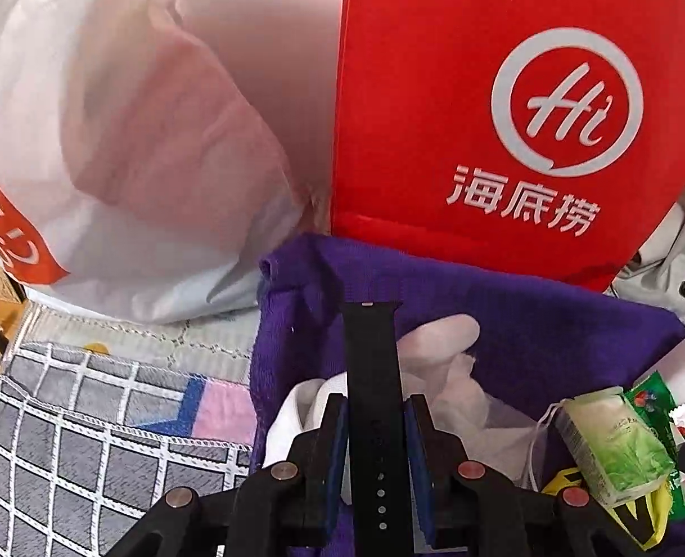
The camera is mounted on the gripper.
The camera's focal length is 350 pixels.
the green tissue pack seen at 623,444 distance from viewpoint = 12.8 centimetres
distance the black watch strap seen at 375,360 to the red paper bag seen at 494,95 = 13.1 centimetres
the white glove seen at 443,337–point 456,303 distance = 5.5 centimetres
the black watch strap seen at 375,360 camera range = 13.3 centimetres
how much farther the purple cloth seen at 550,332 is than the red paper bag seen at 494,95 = 8.4 centimetres
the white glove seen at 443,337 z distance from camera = 16.9 centimetres
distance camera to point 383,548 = 9.0 centimetres
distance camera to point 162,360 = 19.3 centimetres
